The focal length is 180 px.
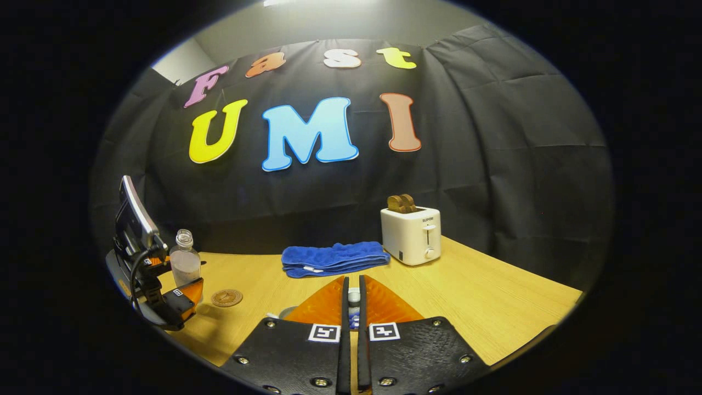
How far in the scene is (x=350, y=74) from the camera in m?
0.642

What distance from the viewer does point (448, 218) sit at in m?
0.686

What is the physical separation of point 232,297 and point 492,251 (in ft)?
2.906

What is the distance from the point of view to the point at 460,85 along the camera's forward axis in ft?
1.879

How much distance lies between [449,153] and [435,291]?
0.642 metres

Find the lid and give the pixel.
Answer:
(355, 297)

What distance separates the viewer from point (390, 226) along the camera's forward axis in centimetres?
54.1

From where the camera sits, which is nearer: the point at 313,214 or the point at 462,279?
the point at 462,279

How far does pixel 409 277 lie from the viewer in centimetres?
39.3

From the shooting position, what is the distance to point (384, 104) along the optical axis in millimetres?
659

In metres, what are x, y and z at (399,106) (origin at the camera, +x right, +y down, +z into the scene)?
(0.215, -0.492, 0.669)

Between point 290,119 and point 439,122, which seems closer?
point 290,119

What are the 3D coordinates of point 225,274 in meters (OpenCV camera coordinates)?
(-0.420, 0.270, 0.428)

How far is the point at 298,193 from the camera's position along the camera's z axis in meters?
0.625

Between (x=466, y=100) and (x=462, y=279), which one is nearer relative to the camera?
(x=462, y=279)

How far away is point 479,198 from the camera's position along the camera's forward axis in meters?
0.584

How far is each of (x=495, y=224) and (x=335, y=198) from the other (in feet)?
2.121

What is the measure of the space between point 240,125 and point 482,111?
1.057 metres
